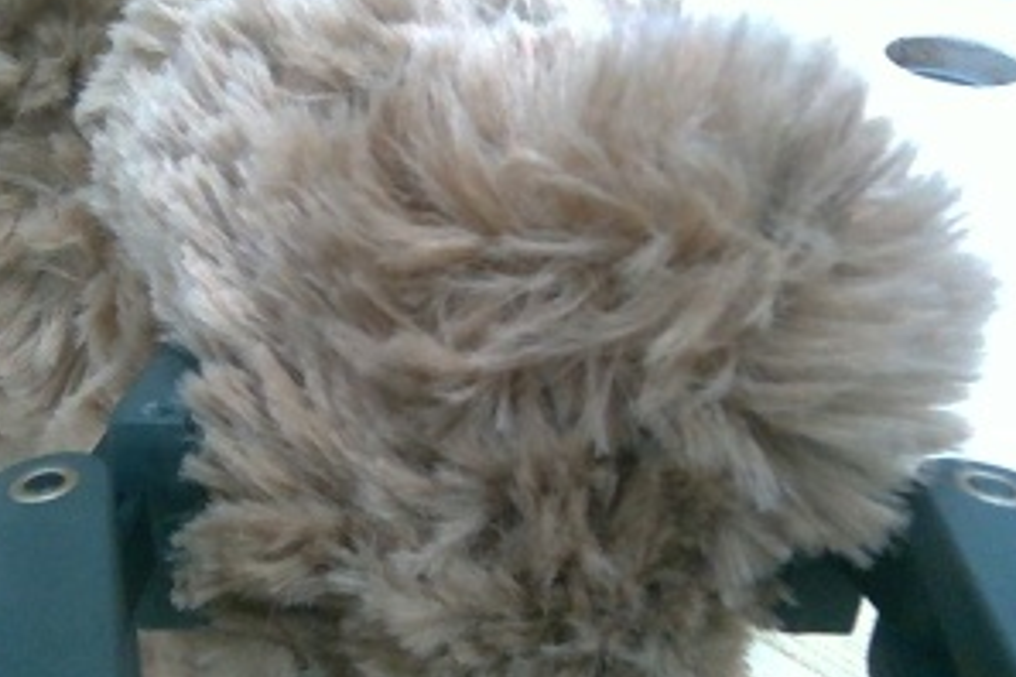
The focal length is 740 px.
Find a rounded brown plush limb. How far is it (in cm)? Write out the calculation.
Pixel: (572, 292)
Edges: (156, 305), (988, 313)
Size in pixels = √((988 − 156)² + (313 − 305)²) = 832 px
Physical size ≈ 8.1 cm
Depth = focal length × physical size / size in pixels = 740 × 8.1 / 832 = 7.2 cm
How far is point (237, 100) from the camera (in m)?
0.079
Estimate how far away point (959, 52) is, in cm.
31.4
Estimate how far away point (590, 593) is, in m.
0.068
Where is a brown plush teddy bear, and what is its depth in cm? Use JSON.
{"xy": [518, 217], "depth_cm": 6.9}
